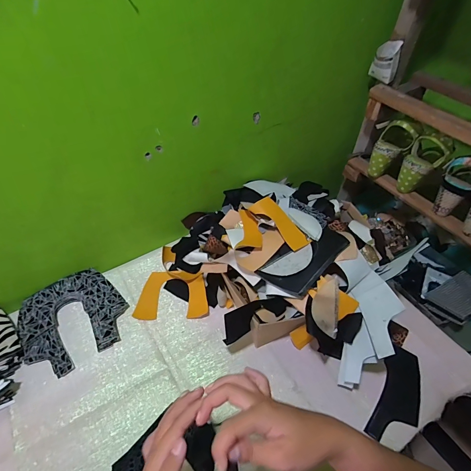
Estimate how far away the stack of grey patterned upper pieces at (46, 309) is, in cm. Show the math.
Edges: (23, 361), (124, 298)
Real size across the line of sight ~ 24.2 cm
Size in the image = sqrt((124 - 23)**2 + (361 - 298)**2) = 119 px
Focal length ~ 310 px
Distance = focal length * real size / size in the image = 310 * 24.2 / 119 = 63.0 cm
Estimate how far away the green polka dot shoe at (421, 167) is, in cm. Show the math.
Edges: (447, 136), (397, 190)
Real size across the line of sight ~ 17.3 cm
Size in the image = sqrt((447 - 397)**2 + (190 - 136)**2) = 74 px
Distance = focal length * real size / size in the image = 310 * 17.3 / 74 = 72.5 cm
